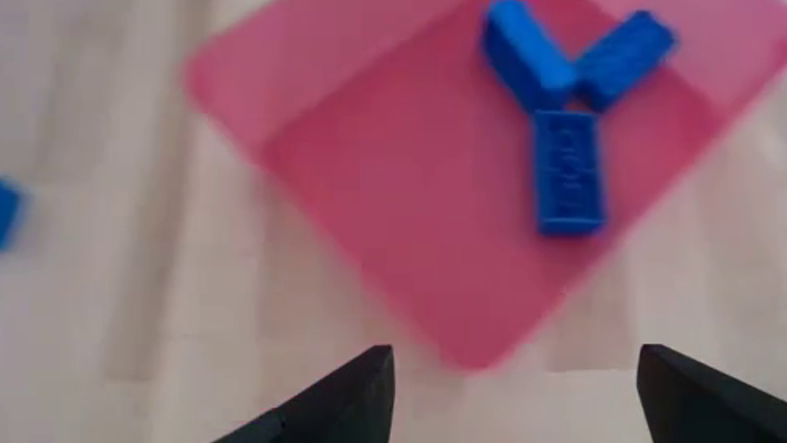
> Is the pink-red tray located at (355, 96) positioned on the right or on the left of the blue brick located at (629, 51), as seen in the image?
Left
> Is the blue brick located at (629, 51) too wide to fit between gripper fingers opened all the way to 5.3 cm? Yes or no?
No
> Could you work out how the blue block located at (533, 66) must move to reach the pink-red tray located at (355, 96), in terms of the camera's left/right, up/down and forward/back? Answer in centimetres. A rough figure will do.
10 cm to the left, 1 cm down and 2 cm forward
